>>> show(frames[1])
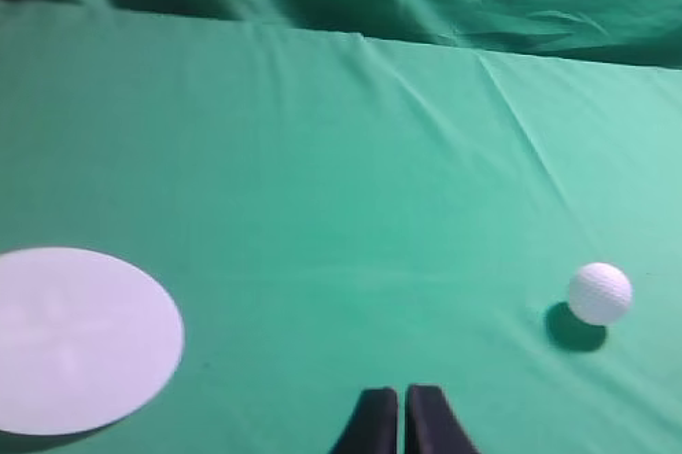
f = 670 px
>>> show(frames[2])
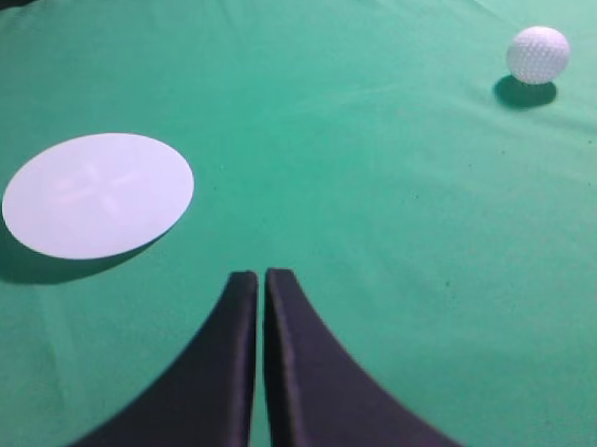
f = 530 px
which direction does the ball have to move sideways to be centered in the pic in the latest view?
Left.

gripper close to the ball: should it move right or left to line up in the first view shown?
Right.

